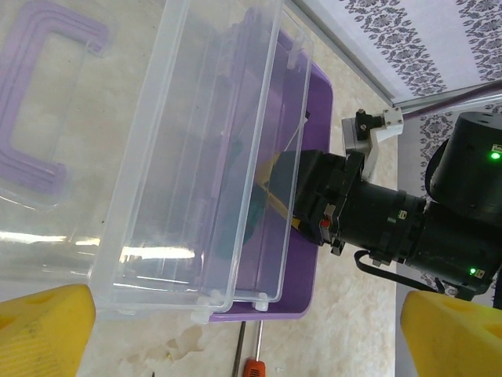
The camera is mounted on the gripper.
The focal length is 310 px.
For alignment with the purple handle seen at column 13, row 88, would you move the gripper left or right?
left

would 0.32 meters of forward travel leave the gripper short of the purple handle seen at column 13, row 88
no

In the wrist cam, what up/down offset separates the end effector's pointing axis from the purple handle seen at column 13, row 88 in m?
up: 0.045 meters

